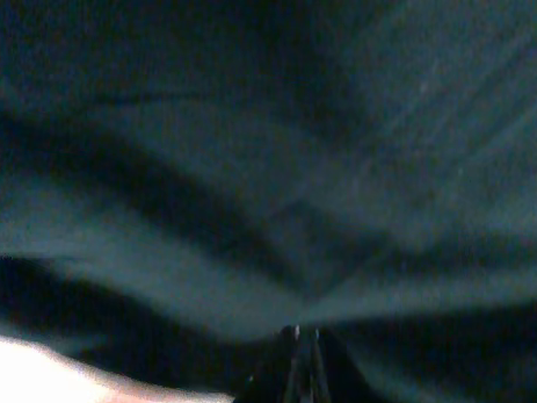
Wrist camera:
In its own frame, the gripper should go toward the cloth seen at 377,168 by 2.8 centimeters right and 2.3 centimeters up.
Only counting the approach direction, the cloth seen at 377,168 is forward of the fingertip plane by 7.1 centimeters.
